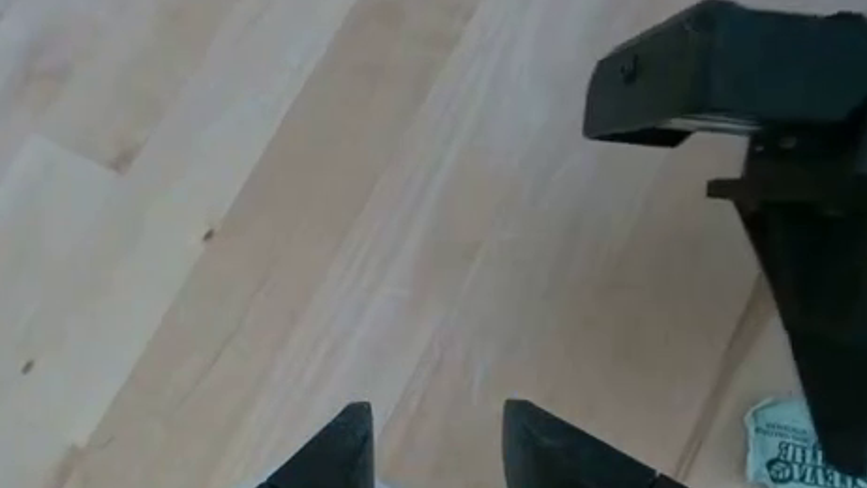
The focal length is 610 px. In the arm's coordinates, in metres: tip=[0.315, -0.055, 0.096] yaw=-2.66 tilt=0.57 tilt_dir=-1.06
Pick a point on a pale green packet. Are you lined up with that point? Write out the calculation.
Pale green packet: at (787, 466)
Where the gripper would land: (414, 436)
Gap right in the image ≈ 0.122 m
Gap up in the image ≈ -0.011 m
Image right, in the arm's axes = (cos(yaw), sin(yaw)) = (cos(-2.66), sin(-2.66)) = (-0.886, -0.463)
Image up, in the arm's axes = (-sin(yaw), cos(yaw)) = (0.463, -0.886)
Move = gap right · image right + gap up · image up = 0.122 · (-0.886, -0.463) + (-0.011) · (0.463, -0.886) = (-0.113, -0.047) m
Goal = tip + move = (0.315, -0.055) + (-0.113, -0.047) = (0.202, -0.102) m
Length of the move = √((-0.113)² + (-0.047)²) = 0.122 m
Lined up (within 0.02 m)? 0.122 ≥ 0.02, so no
